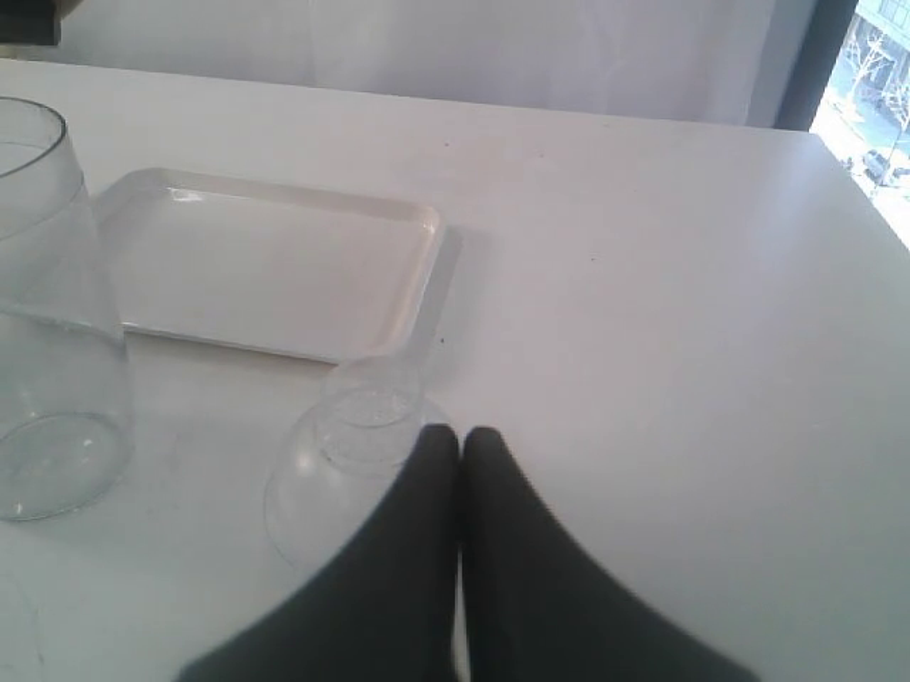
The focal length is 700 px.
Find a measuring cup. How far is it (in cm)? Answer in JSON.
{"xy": [43, 326], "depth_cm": 26.1}
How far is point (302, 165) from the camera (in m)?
0.586
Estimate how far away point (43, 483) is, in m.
0.288
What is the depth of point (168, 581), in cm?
28.1
